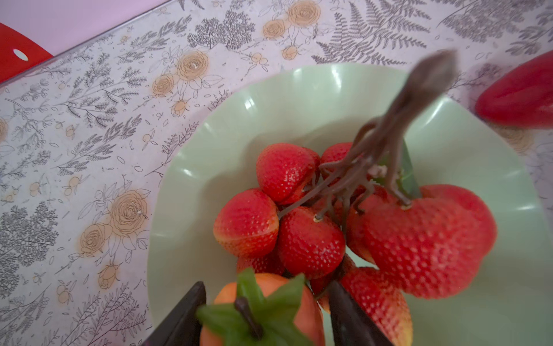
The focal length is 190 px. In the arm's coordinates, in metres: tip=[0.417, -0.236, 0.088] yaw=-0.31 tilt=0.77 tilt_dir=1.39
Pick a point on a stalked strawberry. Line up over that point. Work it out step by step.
Stalked strawberry: pixel (246, 221)
Spot straight below the gripper: (268, 291)
Gap right in the image ≈ -0.011 m
Gap up in the image ≈ 0.031 m
Image right, in the arm's axes = (cos(yaw), sin(yaw)) = (cos(-0.31), sin(-0.31)) = (0.952, -0.305)
Image up, in the arm's axes = (-sin(yaw), cos(yaw)) = (0.305, 0.952)
Move = gap right × image right + gap up × image up = -0.011 × (0.952, -0.305) + 0.031 × (0.305, 0.952) = (-0.001, 0.033) m
New position = tip + move = (0.417, -0.236) + (-0.001, 0.033) = (0.416, -0.203) m
Distance to move = √((-0.001)² + 0.033²) = 0.033 m
Lined up before the move (within 0.02 m)? 0.033 ≥ 0.02, so no
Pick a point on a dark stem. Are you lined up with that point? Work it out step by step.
Dark stem: pixel (240, 303)
Spot straight below the gripper: (268, 291)
Gap right in the image ≈ -0.005 m
Gap up in the image ≈ 0.003 m
Image right, in the arm's axes = (cos(yaw), sin(yaw)) = (cos(-0.31), sin(-0.31)) = (0.952, -0.305)
Image up, in the arm's axes = (-sin(yaw), cos(yaw)) = (0.305, 0.952)
Move = gap right × image right + gap up × image up = -0.005 × (0.952, -0.305) + 0.003 × (0.305, 0.952) = (-0.004, 0.004) m
New position = tip + move = (0.417, -0.236) + (-0.004, 0.004) = (0.413, -0.232) m
Distance to move = √((-0.004)² + 0.004²) = 0.006 m
Lined up (within 0.02 m)? 0.006 < 0.02, so yes
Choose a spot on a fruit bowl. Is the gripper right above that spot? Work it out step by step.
Fruit bowl: pixel (310, 107)
Spot straight below the gripper: (268, 291)
Gap right in the image ≈ 0.030 m
Gap up in the image ≈ 0.118 m
Image right, in the arm's axes = (cos(yaw), sin(yaw)) = (cos(-0.31), sin(-0.31)) = (0.952, -0.305)
Image up, in the arm's axes = (-sin(yaw), cos(yaw)) = (0.305, 0.952)
Move = gap right × image right + gap up × image up = 0.030 × (0.952, -0.305) + 0.118 × (0.305, 0.952) = (0.065, 0.103) m
New position = tip + move = (0.417, -0.236) + (0.065, 0.103) = (0.482, -0.133) m
Distance to move = √(0.065² + 0.103²) = 0.122 m
Lined up (within 0.02 m)? 0.122 ≥ 0.02, so no
